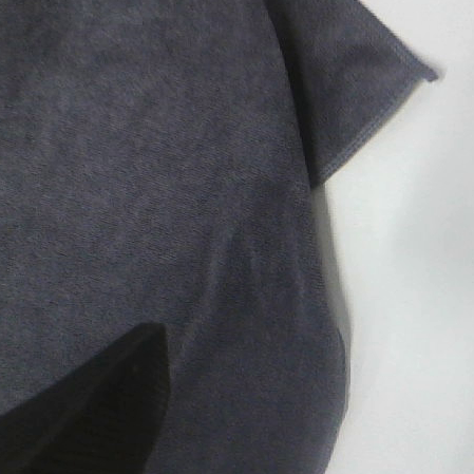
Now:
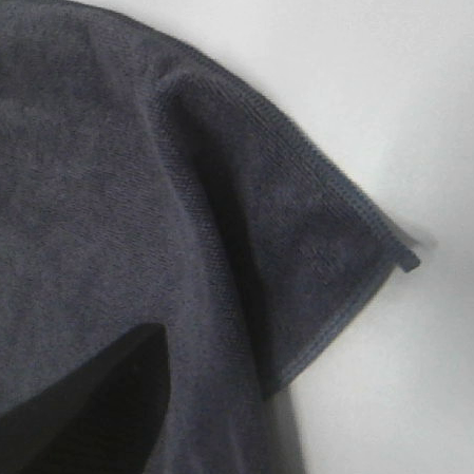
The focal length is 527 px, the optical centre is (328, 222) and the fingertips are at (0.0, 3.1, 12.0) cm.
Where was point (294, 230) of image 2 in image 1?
[342, 60]
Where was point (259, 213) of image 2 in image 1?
[314, 47]
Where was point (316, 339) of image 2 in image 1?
[353, 141]
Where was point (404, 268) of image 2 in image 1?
[428, 80]
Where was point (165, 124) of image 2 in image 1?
out of view
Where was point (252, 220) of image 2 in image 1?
[309, 52]
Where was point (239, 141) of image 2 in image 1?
out of view
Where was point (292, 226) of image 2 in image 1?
[341, 56]
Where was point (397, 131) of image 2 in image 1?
out of view
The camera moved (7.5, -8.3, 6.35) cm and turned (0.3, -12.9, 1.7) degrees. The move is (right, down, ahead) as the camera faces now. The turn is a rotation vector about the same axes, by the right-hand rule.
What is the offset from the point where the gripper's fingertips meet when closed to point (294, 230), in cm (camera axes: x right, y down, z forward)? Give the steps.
In image 1: (342, 60)
Lens distortion: small
Corrected for the turn = (342, 60) rotated by (-0.3, 12.9, -1.7) degrees = (458, 56)
Parallax in y = 56 - 230 = -174 px
Pixels from centre = 56 - 222 = -166 px
Depth = (focal length * move down - pixels from centre * move ahead) / parallax = (527 * (-8.3) - (-166) * 6.35) / (-174) = (-4374.1 - (-1054.1)) / (-174) = -3320 / (-174) = 19.1 cm
Right of the camera = (x - centre x) * depth / focal length = (294 - 328) * 19.1 / 527 = -1.2 cm
Down from the camera = (y - centre y) * depth / focal length = (230 - 222) * 19.1 / 527 = 0.3 cm
From the fingertips = (right, down, depth) - fingertips = (-1.2, 0.3, 19.1) - (0.0, 3.1, 12.0) = (-1.2, -2.8, 7.1) cm
Would closing now pinch that exact spot? no
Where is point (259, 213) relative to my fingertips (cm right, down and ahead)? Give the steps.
In image 1: (314, 47)
Lens distortion: small
Corrected for the turn = (314, 47) rotated by (-0.3, 12.9, -1.7) degrees = (429, 46)
Parallax in x = 429 - 259 = 170 px
Pixels from centre = 429 - 328 = 101 px
Depth = (focal length * move right - pixels from centre * move ahead) / parallax = (527 * 7.5 - 101 * 6.35) / 170 = (3952.5 - 641.35) / 170 = 3311.15 / 170 = 19.5 cm
Right of the camera = (x - centre x) * depth / focal length = (259 - 328) * 19.5 / 527 = -2.6 cm
Down from the camera = (y - centre y) * depth / focal length = (213 - 222) * 19.5 / 527 = -0.3 cm
From the fingertips = (right, down, depth) - fingertips = (-2.6, -0.3, 19.5) - (0.0, 3.1, 12.0) = (-2.6, -3.4, 7.5) cm
Would closing now pinch that exact spot? no
